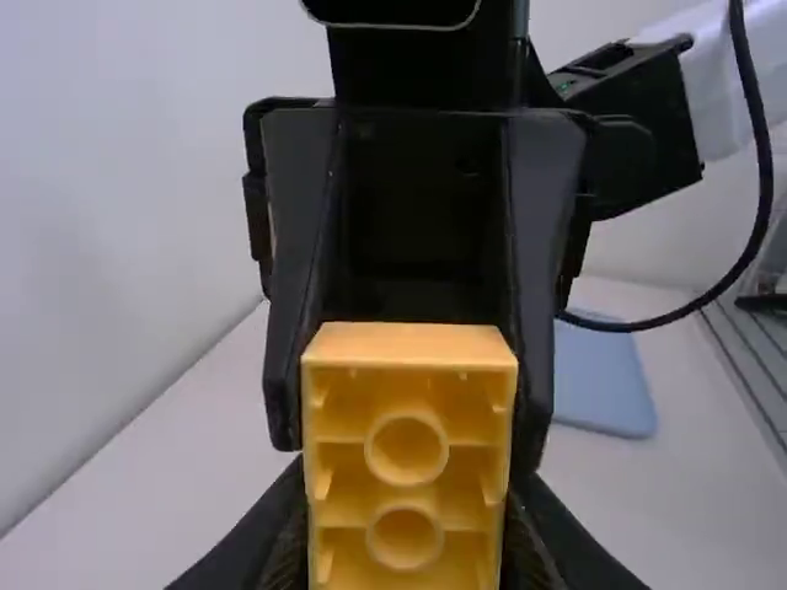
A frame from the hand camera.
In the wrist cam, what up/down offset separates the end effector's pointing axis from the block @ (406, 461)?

Up by 1.7 centimetres

